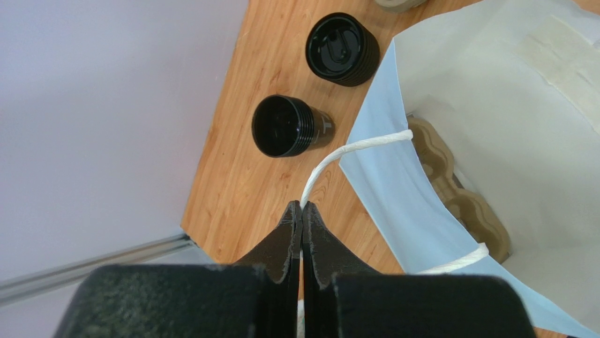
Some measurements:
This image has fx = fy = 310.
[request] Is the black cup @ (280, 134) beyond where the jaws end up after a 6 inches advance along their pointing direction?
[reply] yes
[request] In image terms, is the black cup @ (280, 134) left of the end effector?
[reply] yes
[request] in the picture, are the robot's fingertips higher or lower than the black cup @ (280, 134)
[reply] lower
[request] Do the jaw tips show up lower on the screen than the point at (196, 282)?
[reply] no
